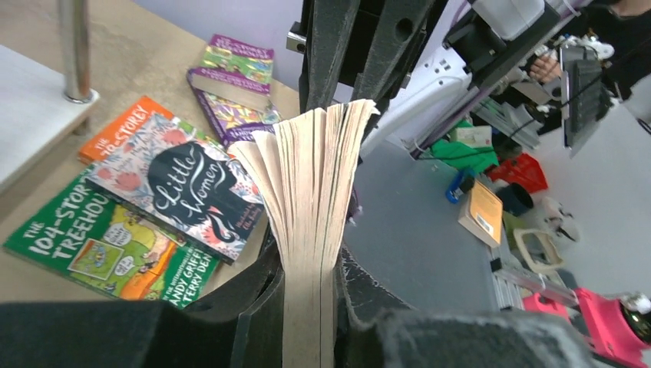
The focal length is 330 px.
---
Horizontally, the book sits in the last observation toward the left.
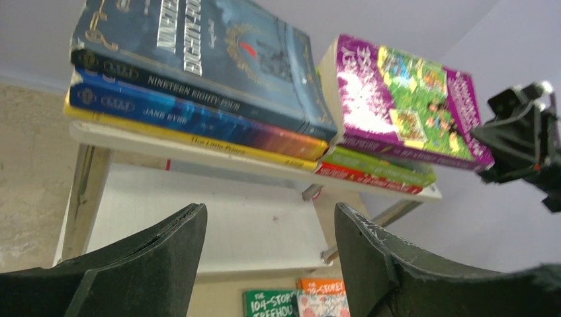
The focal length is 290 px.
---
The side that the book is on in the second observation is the right.
